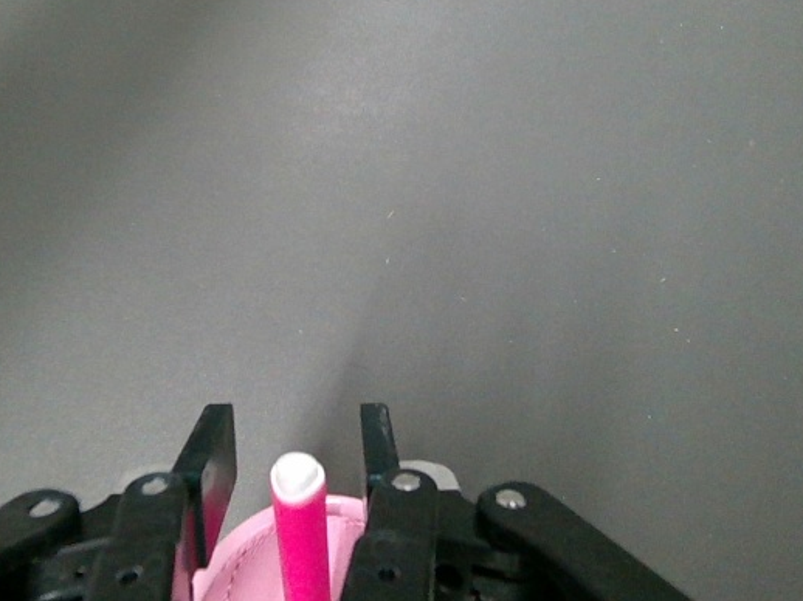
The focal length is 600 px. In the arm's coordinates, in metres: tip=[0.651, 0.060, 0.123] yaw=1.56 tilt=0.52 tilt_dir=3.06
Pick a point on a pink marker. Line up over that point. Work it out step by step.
Pink marker: pixel (298, 530)
Spot straight below the gripper: (297, 464)
Offset right in the image ≈ 0.001 m
Offset up in the image ≈ -0.016 m
Image right, in the arm's axes = (cos(yaw), sin(yaw)) = (cos(1.56), sin(1.56)) = (0.011, 1.000)
Image up, in the arm's axes = (-sin(yaw), cos(yaw)) = (-1.000, 0.011)
Move = offset right × image right + offset up × image up = 0.001 × (0.011, 1.000) + (-0.016) × (-1.000, 0.011) = (0.016, 0.001) m
Target = tip + move = (0.651, 0.060) + (0.016, 0.001) = (0.667, 0.061) m
Distance to move = √(0.016² + 0.001²) = 0.016 m
Lined up before the move (within 0.02 m)? 0.016 < 0.02, so yes
